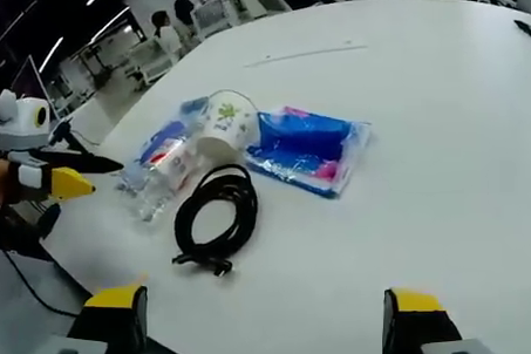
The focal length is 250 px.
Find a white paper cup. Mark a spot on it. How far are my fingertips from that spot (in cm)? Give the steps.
Where the fingertips would meet: at (282, 283), depth ≈ 12.8 cm
White paper cup: at (231, 118), depth ≈ 31.3 cm
Ahead = object depth - fingertip depth = 31.3 - 12.8 = 18.5 cm
Right of the fingertips ≈ -5.1 cm
Down from the fingertips ≈ -13.9 cm
Distance = sqrt(ahead^2 + right^2 + down^2) = sqrt(18.5^2 + (-5.1)^2 + (-13.9)^2) = 23.7 cm
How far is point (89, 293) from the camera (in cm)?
27.6
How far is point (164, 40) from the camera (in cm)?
248.1
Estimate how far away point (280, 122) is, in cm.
29.2
